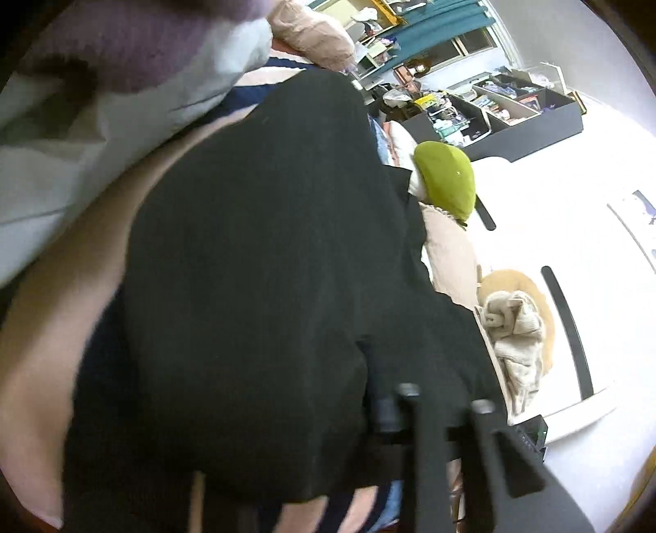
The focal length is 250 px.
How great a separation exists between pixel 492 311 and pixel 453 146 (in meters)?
0.706

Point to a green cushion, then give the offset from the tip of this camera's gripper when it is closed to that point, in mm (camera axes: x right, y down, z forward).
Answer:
(447, 176), offset (440, -403, 661)

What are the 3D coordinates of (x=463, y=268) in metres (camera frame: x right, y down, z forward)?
(0.384, -0.022, 0.629)

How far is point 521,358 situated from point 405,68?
307.8 centimetres

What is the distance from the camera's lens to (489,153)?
4.139 ft

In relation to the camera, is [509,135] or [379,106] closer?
[509,135]

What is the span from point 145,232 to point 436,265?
60.4cm

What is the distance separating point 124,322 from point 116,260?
0.090 ft

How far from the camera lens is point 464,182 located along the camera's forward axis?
2.573 feet

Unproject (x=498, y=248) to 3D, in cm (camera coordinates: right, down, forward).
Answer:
(73.5, -12.0, 88.7)

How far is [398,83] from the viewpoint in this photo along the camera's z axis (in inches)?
86.06

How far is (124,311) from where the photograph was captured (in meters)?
0.074

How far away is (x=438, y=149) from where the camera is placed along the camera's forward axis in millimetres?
832

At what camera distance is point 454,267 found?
0.591 m

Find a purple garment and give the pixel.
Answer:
(135, 44)

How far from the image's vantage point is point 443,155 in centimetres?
81.3

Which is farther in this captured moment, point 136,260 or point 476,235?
point 476,235

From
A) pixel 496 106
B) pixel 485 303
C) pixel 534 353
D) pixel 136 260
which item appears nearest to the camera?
pixel 136 260

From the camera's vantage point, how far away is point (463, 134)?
1684mm

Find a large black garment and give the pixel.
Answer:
[254, 266]
